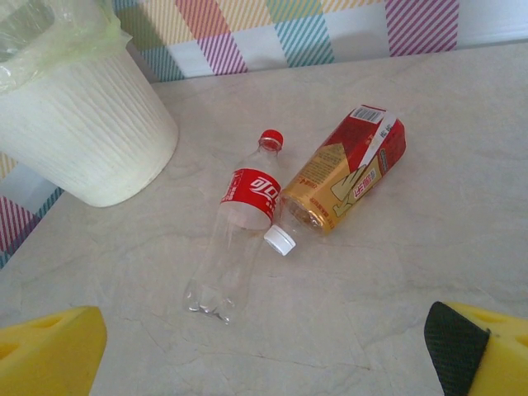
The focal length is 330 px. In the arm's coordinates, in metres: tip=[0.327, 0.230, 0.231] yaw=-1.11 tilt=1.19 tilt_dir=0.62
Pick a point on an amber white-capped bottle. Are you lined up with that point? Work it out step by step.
Amber white-capped bottle: pixel (342, 177)
Spot straight below the gripper: below the image
Offset right in the image ≈ 0.022 m
Offset up in the image ≈ 0.187 m
Image right, in the arm's axes = (cos(yaw), sin(yaw)) = (cos(-1.11), sin(-1.11)) = (0.445, -0.896)
Image up, in the arm's axes = (-sin(yaw), cos(yaw)) = (0.896, 0.445)
Move = offset right · image right + offset up · image up = 0.022 · (0.445, -0.896) + 0.187 · (0.896, 0.445) = (0.177, 0.064) m
Target = tip + move = (0.327, 0.230) + (0.177, 0.064) = (0.504, 0.294) m
Distance to move = √(0.177² + 0.064²) = 0.188 m
Lined up (within 0.02 m)? 0.188 ≥ 0.02, so no
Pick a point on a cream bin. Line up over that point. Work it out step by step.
Cream bin: pixel (82, 140)
Spot straight below the gripper: below the image
Offset right in the image ≈ -0.296 m
Offset up in the image ≈ 0.311 m
Image right, in the arm's axes = (cos(yaw), sin(yaw)) = (cos(-1.11), sin(-1.11)) = (0.445, -0.896)
Image up, in the arm's axes = (-sin(yaw), cos(yaw)) = (0.896, 0.445)
Move = offset right · image right + offset up · image up = -0.296 · (0.445, -0.896) + 0.311 · (0.896, 0.445) = (0.147, 0.404) m
Target = tip + move = (0.327, 0.230) + (0.147, 0.404) = (0.474, 0.634) m
Distance to move = √(0.147² + 0.404²) = 0.430 m
Lined up before moving (within 0.02 m)? 0.430 ≥ 0.02, so no
